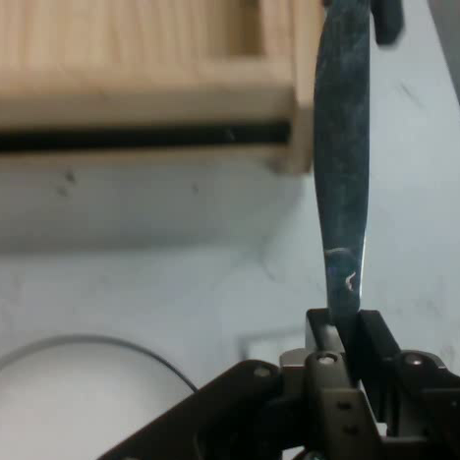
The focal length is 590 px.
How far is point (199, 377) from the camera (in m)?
0.349
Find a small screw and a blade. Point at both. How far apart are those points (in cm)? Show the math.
Small screw: at (413, 359), depth ≈ 13.8 cm
Blade: at (342, 73), depth ≈ 16.0 cm
Offset across the image ≈ 7.3 cm
Depth offset = 16.0 - 13.8 = 2.2 cm
Distance = √(offset across the image² + depth offset²) = √(7.3² + 2.2²) = 7.6 cm
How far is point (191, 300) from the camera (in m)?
0.362
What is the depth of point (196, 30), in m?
0.424
